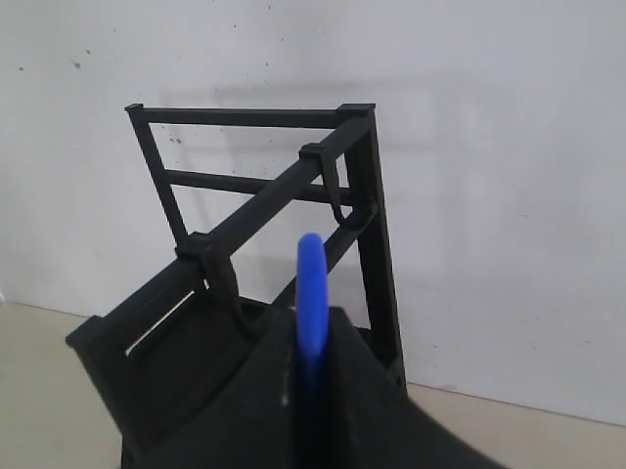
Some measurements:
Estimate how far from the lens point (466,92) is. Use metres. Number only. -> 0.391
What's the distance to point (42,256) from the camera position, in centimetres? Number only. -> 79.9
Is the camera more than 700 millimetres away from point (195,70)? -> no
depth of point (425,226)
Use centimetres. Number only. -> 47.0
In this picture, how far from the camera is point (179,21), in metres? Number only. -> 0.474
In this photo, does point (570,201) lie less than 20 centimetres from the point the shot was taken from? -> no
